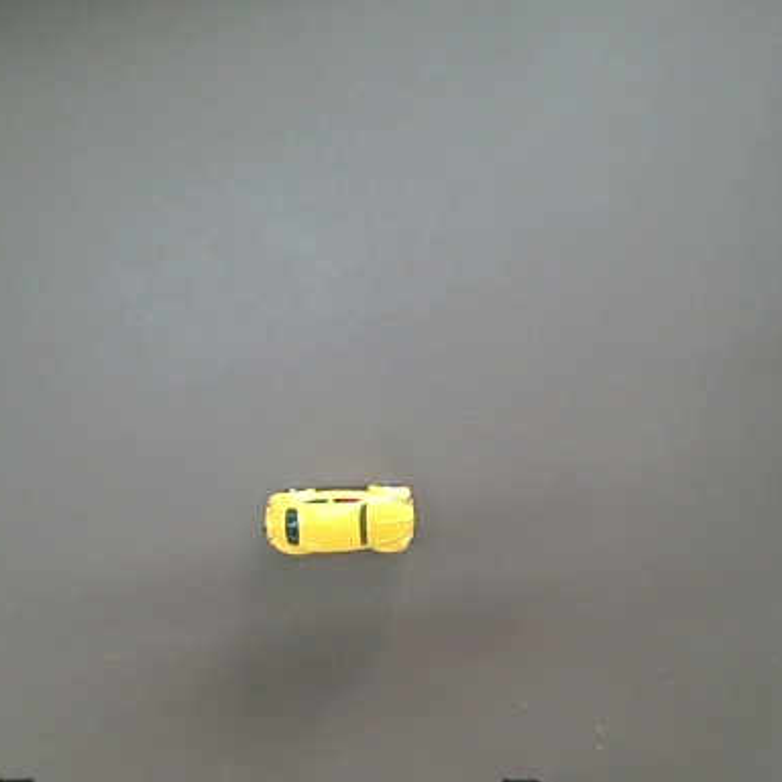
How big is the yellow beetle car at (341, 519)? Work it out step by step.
Actual size ≈ 10.4 cm
Endpoints: (265, 522), (414, 518)
Apparent size = √((414 - 265)² + (522 - 518)²) = 149 px
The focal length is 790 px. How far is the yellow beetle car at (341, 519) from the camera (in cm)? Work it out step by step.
Depth = focal length · actual size / apparent size = 790 · 10.4 / 149 = 55.1 cm
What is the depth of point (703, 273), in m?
0.551
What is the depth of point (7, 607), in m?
0.589
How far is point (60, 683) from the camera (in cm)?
59.8
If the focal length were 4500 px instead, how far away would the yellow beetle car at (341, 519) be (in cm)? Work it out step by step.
Depth = focal length · actual size / apparent size = 4500 · 10.4 / 149 = 314.1 cm
